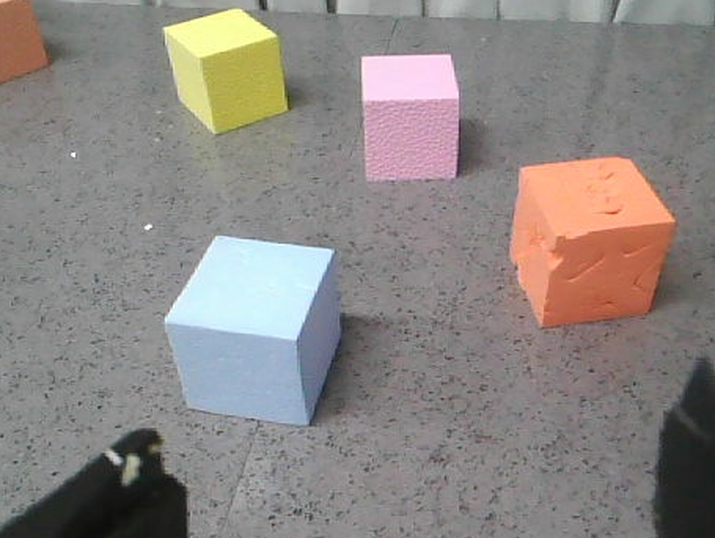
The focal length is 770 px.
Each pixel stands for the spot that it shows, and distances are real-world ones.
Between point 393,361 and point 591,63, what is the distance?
14.40 inches

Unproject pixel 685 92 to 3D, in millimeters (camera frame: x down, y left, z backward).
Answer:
(-136, -252, -584)

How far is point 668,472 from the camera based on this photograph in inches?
4.24

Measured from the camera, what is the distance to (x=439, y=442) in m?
0.349

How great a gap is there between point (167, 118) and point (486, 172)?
9.57 inches

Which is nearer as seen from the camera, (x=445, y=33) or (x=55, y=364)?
(x=55, y=364)

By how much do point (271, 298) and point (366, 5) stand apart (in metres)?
0.459

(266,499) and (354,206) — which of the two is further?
(354,206)

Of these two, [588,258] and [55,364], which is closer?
[588,258]

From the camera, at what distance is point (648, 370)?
1.225 feet

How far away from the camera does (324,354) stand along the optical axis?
373 mm

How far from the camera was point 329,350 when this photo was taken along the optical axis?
0.382 meters

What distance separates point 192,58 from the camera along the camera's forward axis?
540 mm

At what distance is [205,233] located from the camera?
18.80 inches

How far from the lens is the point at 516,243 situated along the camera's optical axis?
1.402 feet

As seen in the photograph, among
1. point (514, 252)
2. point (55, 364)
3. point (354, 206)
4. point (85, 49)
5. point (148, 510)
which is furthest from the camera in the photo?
point (85, 49)

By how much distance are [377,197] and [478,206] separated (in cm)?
6.5

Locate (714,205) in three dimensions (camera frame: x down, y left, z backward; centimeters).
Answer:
(-4.0, -22.2, -47.2)

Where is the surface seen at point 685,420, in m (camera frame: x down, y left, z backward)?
(0.021, -0.046, -0.107)

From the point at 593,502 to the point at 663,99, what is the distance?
367 millimetres

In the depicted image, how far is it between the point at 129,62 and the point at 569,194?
16.95 inches

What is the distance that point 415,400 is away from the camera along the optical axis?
36.8cm

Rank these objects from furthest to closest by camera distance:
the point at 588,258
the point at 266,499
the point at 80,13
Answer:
the point at 80,13 > the point at 588,258 > the point at 266,499
